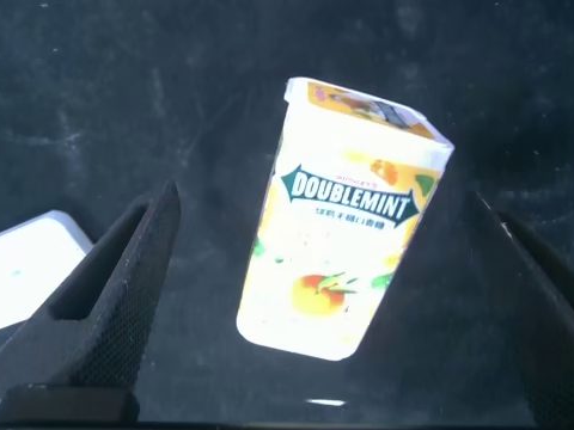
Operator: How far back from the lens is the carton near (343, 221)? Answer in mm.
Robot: Around 101 mm.
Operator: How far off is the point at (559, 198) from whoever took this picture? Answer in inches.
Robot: The camera is 5.4 in from the point at (559, 198).
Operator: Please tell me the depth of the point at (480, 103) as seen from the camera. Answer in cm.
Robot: That's 12.3 cm.
